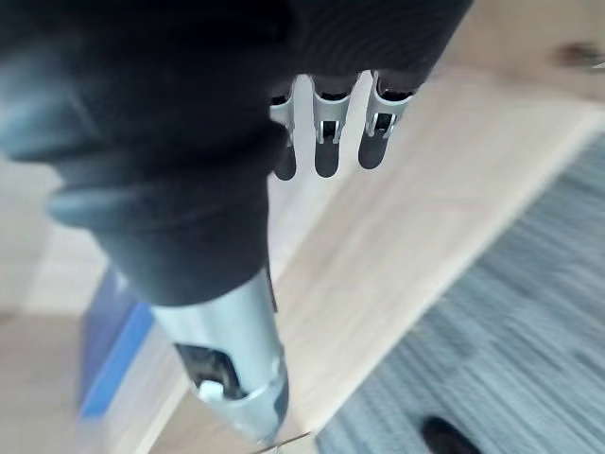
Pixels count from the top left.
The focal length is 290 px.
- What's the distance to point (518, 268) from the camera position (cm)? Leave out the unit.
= 51.8
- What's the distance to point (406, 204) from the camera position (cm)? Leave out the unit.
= 63.5
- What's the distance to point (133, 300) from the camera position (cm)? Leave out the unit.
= 42.6
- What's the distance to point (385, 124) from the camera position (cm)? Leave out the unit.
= 13.5
